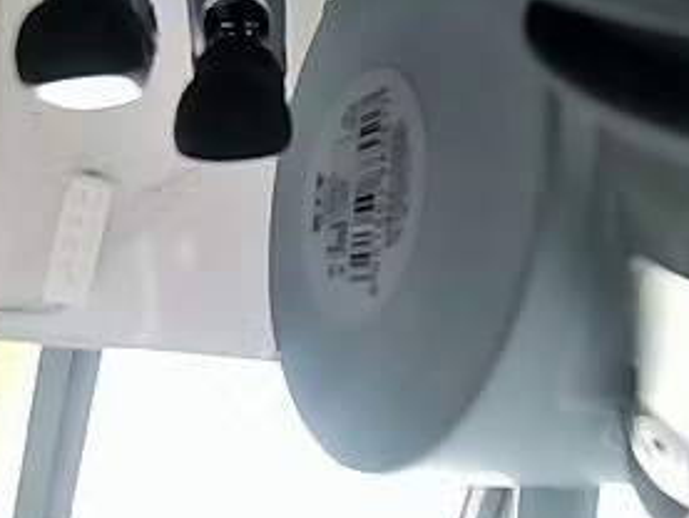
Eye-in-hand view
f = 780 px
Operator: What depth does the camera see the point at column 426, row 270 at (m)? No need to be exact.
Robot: The camera is 0.10 m from the point at column 426, row 270.
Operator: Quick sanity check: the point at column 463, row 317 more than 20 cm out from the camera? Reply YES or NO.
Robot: NO
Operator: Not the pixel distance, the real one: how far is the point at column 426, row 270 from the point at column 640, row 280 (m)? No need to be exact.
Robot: That's roughly 0.03 m.
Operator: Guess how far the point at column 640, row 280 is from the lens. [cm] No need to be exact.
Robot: I'd say 8 cm.
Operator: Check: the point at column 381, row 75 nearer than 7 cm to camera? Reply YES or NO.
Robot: NO
